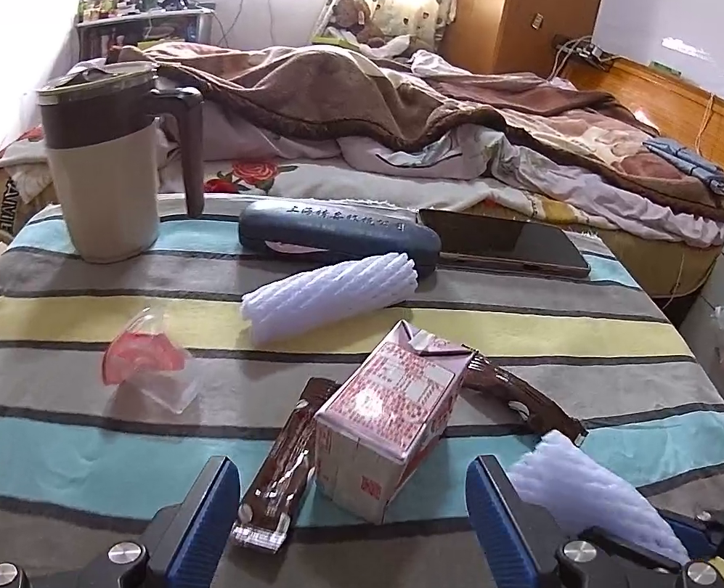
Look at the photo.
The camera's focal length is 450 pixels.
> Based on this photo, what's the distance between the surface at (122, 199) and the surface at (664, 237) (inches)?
41.7
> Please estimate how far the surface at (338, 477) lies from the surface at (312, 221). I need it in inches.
7.7
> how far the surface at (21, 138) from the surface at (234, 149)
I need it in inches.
17.5
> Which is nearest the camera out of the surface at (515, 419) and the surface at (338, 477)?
surface at (338, 477)
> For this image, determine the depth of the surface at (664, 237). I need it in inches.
34.3
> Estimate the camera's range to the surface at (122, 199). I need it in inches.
10.5
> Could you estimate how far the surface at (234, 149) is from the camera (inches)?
28.0
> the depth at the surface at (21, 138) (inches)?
25.0
